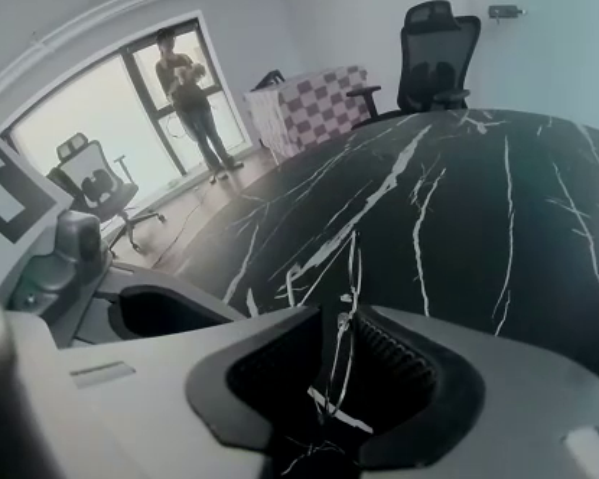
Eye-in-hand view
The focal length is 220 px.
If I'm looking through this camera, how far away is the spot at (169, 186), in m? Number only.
2.512

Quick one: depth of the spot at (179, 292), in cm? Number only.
15.0

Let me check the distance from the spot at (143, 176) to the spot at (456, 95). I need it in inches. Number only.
124.6

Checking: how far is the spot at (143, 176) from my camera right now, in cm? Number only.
241.6

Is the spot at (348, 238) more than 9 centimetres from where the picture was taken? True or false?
True

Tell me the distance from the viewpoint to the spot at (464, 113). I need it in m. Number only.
0.315

